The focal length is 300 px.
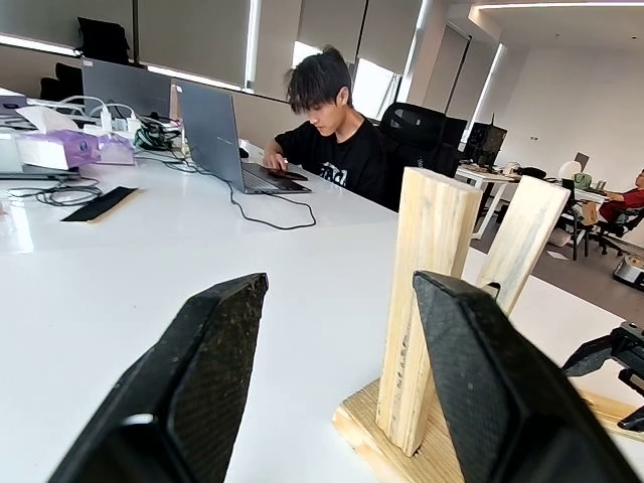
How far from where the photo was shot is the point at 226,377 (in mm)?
69

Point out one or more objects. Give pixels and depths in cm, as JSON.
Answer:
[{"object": "laptop", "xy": [221, 136], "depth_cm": 76.8}]

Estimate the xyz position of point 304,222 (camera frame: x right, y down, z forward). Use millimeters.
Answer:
(-63, -91, 726)

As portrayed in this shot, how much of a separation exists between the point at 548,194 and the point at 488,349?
235mm

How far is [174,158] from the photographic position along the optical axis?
3.327 ft

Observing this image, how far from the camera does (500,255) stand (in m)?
0.273

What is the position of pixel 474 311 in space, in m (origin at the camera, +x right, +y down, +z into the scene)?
(0.031, 0.011, 0.067)

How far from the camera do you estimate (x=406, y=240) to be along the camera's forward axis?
17.2cm

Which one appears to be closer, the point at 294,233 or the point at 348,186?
the point at 294,233

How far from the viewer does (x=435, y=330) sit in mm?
83

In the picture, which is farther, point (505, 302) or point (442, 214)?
point (505, 302)

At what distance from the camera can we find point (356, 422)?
0.259 metres

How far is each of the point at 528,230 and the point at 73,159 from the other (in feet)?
2.826

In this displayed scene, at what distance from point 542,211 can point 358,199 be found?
31.90 inches

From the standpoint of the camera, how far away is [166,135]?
3.432 ft

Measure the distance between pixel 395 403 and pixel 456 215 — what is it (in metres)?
0.152

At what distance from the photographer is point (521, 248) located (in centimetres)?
25.8

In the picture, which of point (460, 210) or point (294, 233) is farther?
point (294, 233)
